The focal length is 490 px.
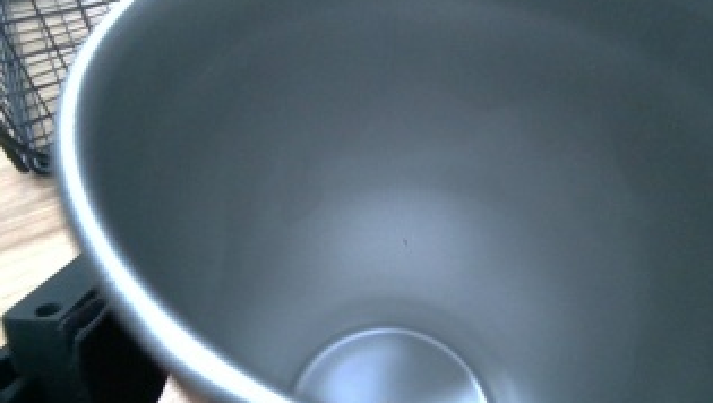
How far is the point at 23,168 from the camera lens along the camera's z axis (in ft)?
0.69

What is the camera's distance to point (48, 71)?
272 millimetres

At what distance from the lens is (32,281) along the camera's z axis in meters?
0.18

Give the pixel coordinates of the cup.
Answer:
(478, 209)

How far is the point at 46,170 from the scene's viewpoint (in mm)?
218

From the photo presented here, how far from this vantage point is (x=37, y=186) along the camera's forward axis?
21.7 centimetres

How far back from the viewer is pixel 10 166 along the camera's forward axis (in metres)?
0.23
